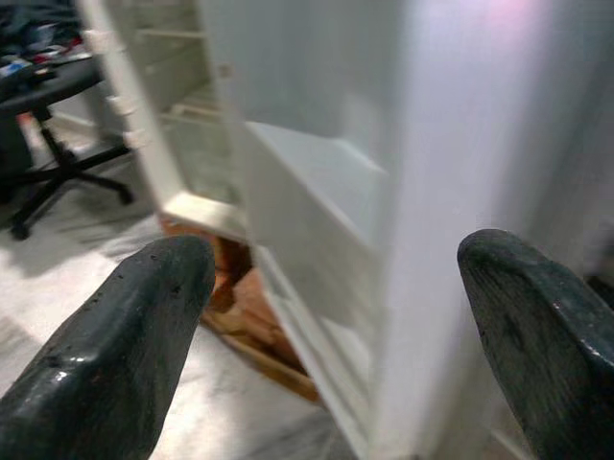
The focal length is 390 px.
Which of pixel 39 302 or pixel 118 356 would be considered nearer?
pixel 118 356

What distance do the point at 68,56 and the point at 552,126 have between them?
139.7 centimetres

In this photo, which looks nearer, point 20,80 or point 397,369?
point 397,369

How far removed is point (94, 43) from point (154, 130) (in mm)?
205

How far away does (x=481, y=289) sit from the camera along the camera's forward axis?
89 mm

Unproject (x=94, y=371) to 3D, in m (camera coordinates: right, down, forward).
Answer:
(-0.031, 0.021, 0.055)

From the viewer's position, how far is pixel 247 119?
448 mm

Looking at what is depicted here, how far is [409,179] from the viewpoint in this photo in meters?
0.170

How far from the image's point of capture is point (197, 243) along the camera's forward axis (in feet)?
0.297

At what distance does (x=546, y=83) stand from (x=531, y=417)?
13.6cm

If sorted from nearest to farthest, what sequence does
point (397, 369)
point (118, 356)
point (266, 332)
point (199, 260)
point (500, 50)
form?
1. point (118, 356)
2. point (199, 260)
3. point (500, 50)
4. point (397, 369)
5. point (266, 332)

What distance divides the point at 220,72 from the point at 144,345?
0.422 metres

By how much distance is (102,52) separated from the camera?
2.315ft

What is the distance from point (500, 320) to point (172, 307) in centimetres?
6.8

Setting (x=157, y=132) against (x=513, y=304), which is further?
(x=157, y=132)

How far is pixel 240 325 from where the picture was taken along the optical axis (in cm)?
93.7

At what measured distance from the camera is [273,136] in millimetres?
411

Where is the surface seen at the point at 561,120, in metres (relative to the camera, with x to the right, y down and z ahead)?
(0.109, -0.046, 0.165)

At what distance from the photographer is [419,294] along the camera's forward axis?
0.743 feet

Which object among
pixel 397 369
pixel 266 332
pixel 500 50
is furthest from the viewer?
pixel 266 332

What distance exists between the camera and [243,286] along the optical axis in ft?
2.680

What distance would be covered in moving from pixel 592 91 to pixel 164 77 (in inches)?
33.33

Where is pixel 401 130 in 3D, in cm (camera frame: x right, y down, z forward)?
(3.8, -3.9, 15.5)
